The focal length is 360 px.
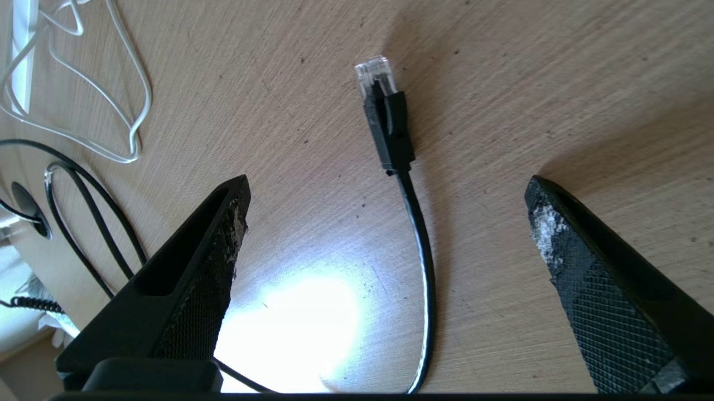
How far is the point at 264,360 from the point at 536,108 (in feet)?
0.899

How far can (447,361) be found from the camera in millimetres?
187

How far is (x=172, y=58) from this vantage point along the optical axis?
0.665 feet

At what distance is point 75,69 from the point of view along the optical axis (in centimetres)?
26.2

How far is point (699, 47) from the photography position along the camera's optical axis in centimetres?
9.2

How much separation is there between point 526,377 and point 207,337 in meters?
0.147

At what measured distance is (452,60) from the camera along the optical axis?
126 millimetres

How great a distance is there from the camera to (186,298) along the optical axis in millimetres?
72

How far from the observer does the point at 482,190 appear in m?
0.139

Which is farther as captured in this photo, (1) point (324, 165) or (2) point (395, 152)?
(1) point (324, 165)

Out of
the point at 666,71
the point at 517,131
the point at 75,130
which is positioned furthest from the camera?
the point at 75,130

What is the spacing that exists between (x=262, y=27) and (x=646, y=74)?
5.70 inches

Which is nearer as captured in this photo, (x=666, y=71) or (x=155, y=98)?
(x=666, y=71)

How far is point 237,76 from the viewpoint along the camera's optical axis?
0.182 metres

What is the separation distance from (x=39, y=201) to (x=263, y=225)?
15.82 inches

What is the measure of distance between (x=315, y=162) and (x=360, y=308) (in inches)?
3.44

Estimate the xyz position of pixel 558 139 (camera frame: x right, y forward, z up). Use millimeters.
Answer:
(66, 118, 22)

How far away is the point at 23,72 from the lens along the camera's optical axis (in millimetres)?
327

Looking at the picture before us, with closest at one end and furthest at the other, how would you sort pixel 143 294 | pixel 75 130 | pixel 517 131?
pixel 143 294 → pixel 517 131 → pixel 75 130

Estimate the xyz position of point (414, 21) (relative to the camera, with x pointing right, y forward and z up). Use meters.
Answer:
(0.020, 0.128, 0.067)

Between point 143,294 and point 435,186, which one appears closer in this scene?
point 143,294

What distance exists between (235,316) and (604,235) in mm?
271

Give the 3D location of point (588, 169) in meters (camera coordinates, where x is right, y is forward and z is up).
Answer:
(0.075, 0.116, 0.013)
